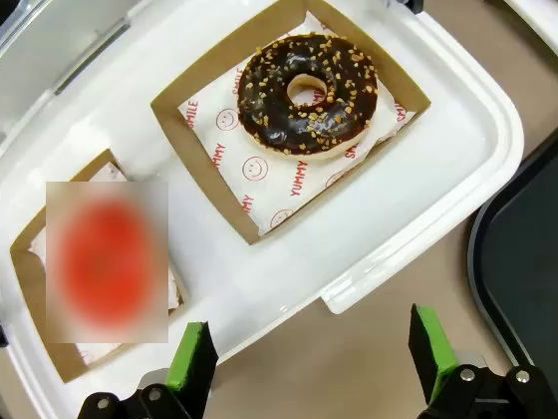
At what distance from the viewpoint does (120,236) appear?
0.749 feet

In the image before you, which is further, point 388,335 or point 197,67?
point 197,67

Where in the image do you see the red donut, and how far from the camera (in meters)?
(106, 256), 0.230 meters

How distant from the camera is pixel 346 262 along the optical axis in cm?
22.7

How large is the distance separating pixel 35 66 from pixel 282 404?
35.3 centimetres

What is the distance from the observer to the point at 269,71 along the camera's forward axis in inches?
8.86

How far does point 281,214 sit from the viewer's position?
0.785ft

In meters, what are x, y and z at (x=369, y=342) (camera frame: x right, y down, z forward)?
(0.060, 0.088, 0.223)

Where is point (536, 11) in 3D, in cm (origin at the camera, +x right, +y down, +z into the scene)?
(20.6, -15.9, 20.4)

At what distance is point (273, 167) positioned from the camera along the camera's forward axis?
247 mm

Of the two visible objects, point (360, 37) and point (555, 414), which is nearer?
point (555, 414)

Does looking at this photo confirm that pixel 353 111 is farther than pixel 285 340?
No

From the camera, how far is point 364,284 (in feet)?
0.68

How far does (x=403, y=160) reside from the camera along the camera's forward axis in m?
0.23

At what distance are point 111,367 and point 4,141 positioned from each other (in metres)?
0.25

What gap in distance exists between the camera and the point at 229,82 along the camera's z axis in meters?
0.26

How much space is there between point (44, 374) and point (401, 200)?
1.117 ft

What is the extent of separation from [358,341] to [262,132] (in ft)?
0.49
